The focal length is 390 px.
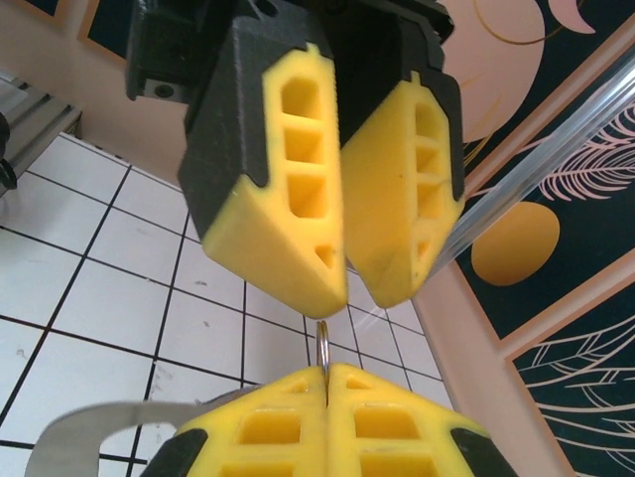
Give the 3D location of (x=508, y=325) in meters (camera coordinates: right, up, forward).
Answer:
(0.340, -0.147, 0.693)

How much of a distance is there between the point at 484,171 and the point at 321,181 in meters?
0.760

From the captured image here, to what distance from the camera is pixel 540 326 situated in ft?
2.123

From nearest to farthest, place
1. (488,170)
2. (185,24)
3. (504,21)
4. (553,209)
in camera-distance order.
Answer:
1. (185,24)
2. (504,21)
3. (553,209)
4. (488,170)

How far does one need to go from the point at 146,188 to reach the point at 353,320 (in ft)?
1.276

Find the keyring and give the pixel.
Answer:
(322, 347)

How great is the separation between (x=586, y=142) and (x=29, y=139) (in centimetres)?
88.7

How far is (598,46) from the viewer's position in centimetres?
63.7

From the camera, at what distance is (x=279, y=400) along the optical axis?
0.239 feet

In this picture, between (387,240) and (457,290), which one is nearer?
(387,240)

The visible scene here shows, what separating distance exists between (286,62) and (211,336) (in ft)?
1.379

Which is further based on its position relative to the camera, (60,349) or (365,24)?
(60,349)

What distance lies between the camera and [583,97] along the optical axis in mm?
691

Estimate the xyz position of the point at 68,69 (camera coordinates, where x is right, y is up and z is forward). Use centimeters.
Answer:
(-36.2, 25.3, 56.6)

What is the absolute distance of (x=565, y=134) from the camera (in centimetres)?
71.3

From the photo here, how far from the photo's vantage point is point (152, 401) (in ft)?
1.198

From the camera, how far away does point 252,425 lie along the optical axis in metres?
0.070

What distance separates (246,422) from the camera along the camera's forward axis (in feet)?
0.226
